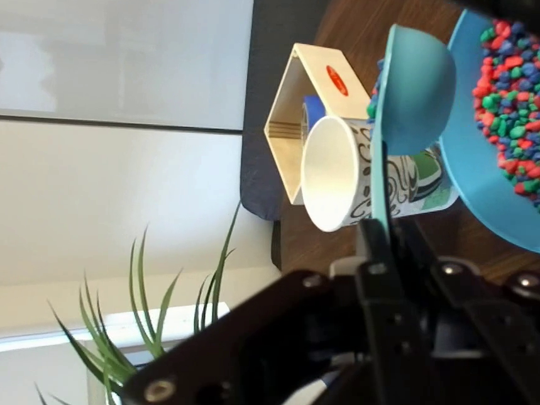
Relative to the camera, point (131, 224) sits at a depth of 1.8 metres.
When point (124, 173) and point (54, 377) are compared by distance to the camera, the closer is point (54, 377).
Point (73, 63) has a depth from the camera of 1.5 metres.
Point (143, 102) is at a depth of 1.7 metres.
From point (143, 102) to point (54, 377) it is 0.9 metres.
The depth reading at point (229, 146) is 1.8 metres.
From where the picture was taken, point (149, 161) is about 1.7 metres away.
